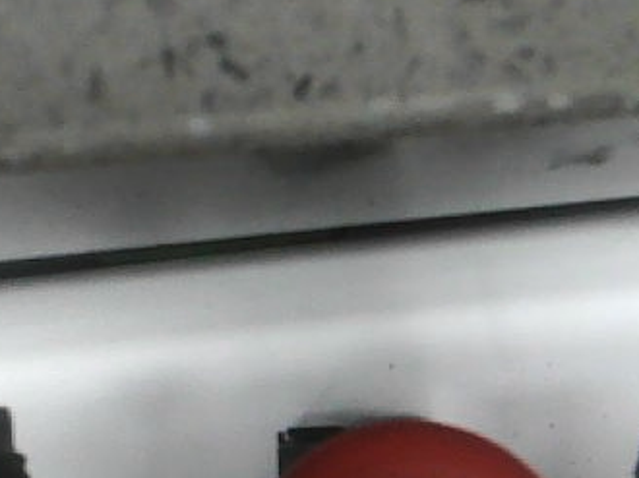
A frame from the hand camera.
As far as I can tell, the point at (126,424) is 6.9 in from the camera.
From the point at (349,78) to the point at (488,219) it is 4.0 in.
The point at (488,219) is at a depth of 7.3 in.
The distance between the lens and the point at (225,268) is 7.2 in.
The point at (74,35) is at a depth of 3.5 in.
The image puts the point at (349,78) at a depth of 3.5 in.
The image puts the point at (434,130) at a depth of 3.6 in.
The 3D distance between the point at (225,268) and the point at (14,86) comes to 3.8 in.
